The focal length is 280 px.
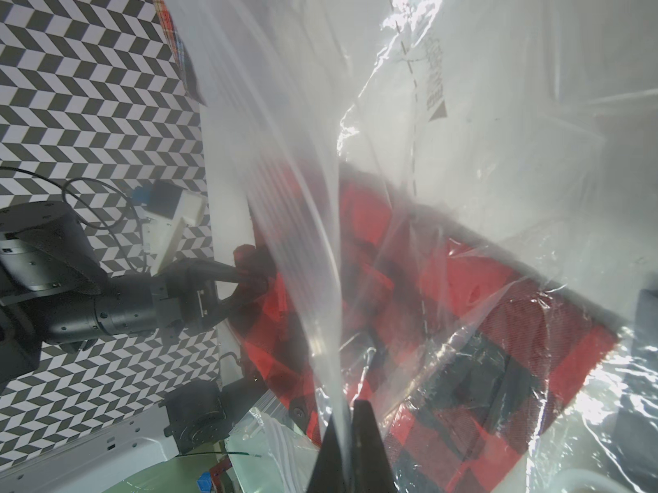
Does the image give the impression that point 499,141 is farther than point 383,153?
No

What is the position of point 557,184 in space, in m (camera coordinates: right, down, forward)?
(0.122, -0.031, 0.153)

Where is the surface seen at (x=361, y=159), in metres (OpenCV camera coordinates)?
(0.027, -0.069, 0.236)

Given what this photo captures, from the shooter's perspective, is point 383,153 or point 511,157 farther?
point 383,153

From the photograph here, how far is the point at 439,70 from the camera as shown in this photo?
183 mm

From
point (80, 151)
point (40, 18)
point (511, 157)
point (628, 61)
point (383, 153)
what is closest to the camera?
point (628, 61)

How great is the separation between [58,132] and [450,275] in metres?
0.599

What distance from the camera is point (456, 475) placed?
196 millimetres

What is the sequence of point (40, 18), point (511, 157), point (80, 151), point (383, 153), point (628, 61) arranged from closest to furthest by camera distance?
point (628, 61)
point (511, 157)
point (383, 153)
point (40, 18)
point (80, 151)

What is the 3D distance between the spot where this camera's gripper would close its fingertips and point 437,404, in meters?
0.144

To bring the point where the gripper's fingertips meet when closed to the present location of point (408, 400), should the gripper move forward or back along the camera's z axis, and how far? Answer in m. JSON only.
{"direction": "forward", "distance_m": 0.118}

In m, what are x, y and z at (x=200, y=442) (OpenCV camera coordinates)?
(-0.184, 0.260, 0.381)

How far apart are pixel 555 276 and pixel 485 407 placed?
0.091 meters

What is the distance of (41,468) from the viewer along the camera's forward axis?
12.60 inches

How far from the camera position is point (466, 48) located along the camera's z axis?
6.65 inches

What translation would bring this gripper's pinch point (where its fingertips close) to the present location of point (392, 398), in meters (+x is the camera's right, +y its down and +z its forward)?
(0.046, 0.057, 0.120)

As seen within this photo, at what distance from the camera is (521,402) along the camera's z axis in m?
0.172

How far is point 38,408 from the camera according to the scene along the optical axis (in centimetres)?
52.3

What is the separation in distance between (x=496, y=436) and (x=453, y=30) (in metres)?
0.240

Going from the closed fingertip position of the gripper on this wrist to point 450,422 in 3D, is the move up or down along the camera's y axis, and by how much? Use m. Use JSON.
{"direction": "down", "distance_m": 0.064}

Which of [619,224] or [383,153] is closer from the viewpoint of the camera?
[619,224]

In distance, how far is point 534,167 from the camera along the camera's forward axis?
15.9 centimetres

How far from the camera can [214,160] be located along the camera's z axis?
52.2 centimetres

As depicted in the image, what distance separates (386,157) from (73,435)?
2.782ft

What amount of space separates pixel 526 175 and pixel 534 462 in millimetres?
165

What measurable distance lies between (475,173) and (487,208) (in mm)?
22

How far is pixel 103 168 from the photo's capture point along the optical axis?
1.589ft
